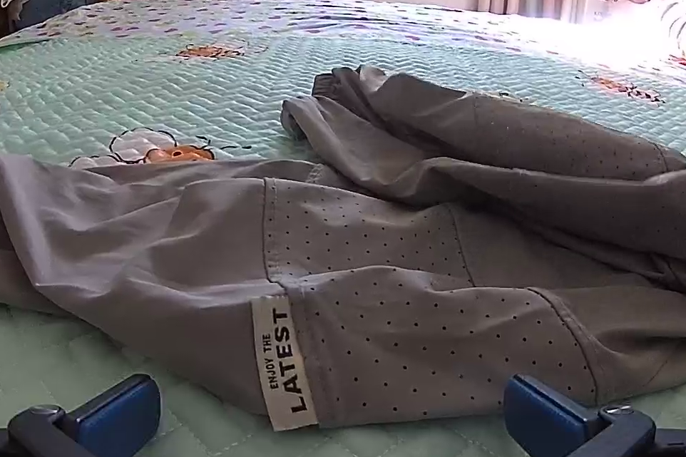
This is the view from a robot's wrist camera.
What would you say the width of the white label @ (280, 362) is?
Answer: I'd put it at 1.3 cm.
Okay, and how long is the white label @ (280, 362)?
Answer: Roughly 3.9 cm at its longest.
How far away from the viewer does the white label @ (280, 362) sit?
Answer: 14.9 cm from the camera.
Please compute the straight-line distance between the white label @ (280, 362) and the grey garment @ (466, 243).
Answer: Just about 10.8 cm.
